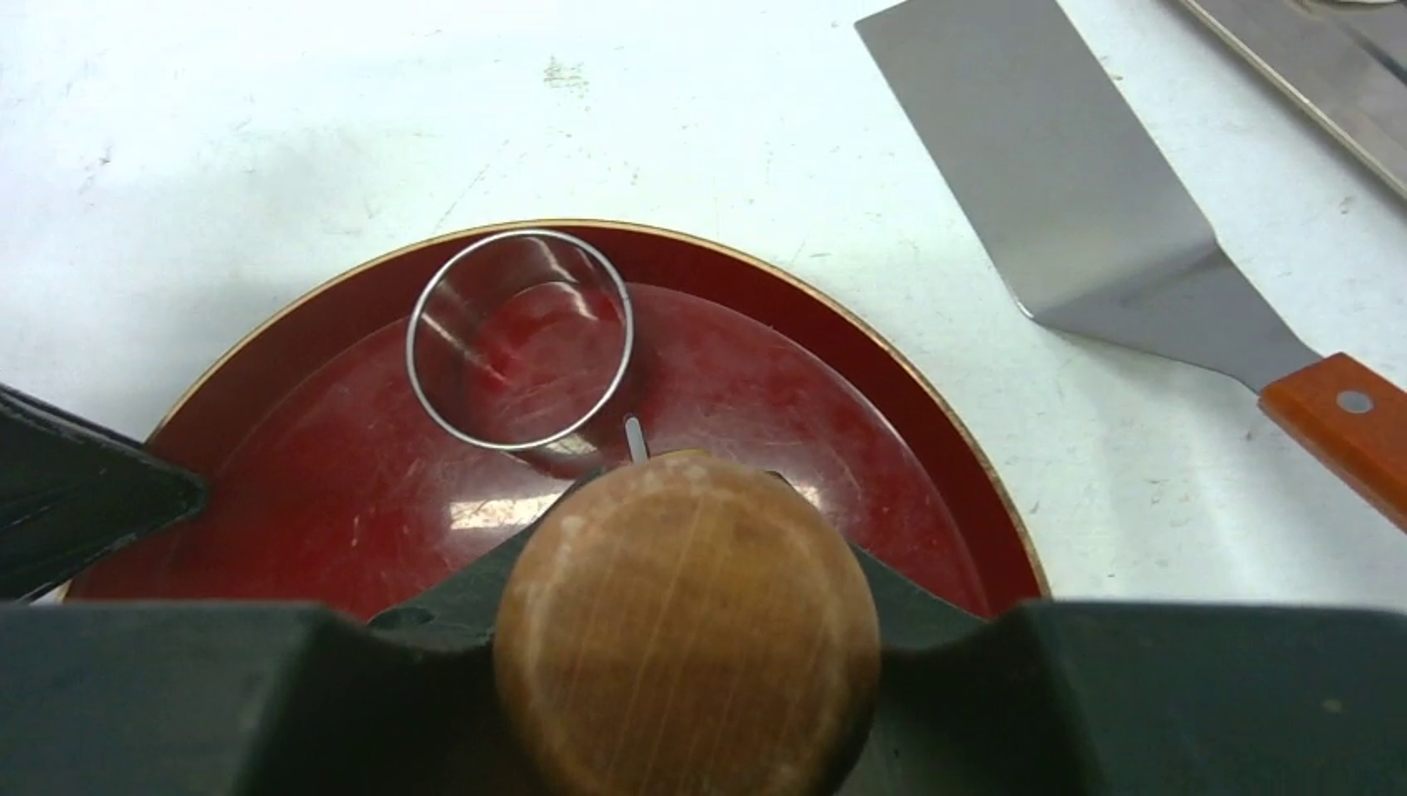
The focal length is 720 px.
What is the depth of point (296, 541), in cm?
24.5
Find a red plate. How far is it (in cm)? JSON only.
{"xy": [364, 504], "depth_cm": 24.7}
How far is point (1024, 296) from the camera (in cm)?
24.3
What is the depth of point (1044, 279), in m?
0.24
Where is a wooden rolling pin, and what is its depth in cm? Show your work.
Pixel: (686, 637)
Edge pixels: (498, 624), (876, 624)
Span in pixels = 876 − 498 = 378 px
Real span ≈ 3.6 cm
Distance = focal length × real span ÷ span in pixels = 720 × 3.6 ÷ 378 = 6.9 cm
